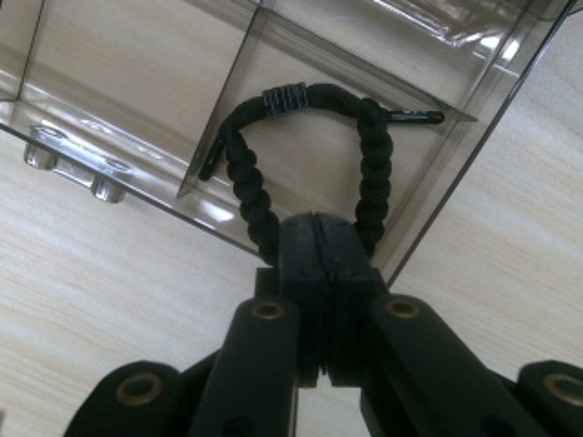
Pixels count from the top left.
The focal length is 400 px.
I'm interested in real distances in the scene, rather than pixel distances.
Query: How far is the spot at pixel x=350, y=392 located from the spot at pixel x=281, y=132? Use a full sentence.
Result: The real-world distance between the spot at pixel x=350, y=392 and the spot at pixel x=281, y=132 is approximately 11.1 cm.
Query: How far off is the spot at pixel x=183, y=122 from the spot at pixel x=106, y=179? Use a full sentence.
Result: The spot at pixel x=106, y=179 and the spot at pixel x=183, y=122 are 3.4 cm apart.
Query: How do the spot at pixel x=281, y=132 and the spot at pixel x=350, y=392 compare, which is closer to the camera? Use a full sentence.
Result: Measured from the camera, the closer of the spot at pixel x=281, y=132 and the spot at pixel x=350, y=392 is the spot at pixel x=281, y=132.
